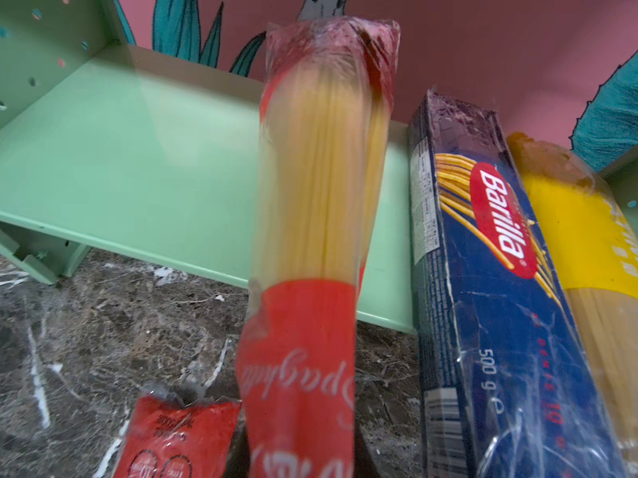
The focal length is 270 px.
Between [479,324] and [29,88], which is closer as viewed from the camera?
[479,324]

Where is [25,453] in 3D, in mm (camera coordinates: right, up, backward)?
(-219, -150, -177)

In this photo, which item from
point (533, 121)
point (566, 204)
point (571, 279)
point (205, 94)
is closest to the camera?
point (571, 279)

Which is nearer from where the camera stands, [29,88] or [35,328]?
[29,88]

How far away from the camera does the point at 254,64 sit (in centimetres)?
38.2

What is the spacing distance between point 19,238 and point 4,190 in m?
0.063

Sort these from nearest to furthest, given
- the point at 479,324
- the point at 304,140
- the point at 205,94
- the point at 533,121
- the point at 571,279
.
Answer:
the point at 304,140
the point at 479,324
the point at 571,279
the point at 205,94
the point at 533,121

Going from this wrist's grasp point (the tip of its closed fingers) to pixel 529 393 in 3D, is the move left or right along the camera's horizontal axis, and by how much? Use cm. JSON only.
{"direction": "right", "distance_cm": 9.1}

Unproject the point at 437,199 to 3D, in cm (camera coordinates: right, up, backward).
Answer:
(7.5, 2.3, -17.9)

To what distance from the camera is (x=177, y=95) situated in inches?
8.90

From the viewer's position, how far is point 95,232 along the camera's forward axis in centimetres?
14.9

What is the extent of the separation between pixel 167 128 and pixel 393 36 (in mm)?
169

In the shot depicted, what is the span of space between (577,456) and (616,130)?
474 mm

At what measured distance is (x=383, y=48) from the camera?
151 millimetres

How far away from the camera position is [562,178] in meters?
0.228

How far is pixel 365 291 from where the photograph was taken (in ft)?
0.557

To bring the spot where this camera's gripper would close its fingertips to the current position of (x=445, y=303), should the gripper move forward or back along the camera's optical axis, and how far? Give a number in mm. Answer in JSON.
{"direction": "forward", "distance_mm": 50}

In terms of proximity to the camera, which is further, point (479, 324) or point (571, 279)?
point (571, 279)

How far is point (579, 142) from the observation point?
41.9 centimetres

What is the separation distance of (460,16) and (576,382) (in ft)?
1.190

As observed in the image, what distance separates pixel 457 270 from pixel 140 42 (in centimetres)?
48.7

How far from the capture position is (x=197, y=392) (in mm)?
224

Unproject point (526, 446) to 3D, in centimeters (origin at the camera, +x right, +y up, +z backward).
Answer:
(7.5, -7.1, -10.2)

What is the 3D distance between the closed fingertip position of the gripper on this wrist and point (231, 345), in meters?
0.181

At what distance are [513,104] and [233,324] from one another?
0.446 metres

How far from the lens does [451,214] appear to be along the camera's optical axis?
0.549ft

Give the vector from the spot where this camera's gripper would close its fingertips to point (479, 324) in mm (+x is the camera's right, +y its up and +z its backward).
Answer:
(81, 16, -35)
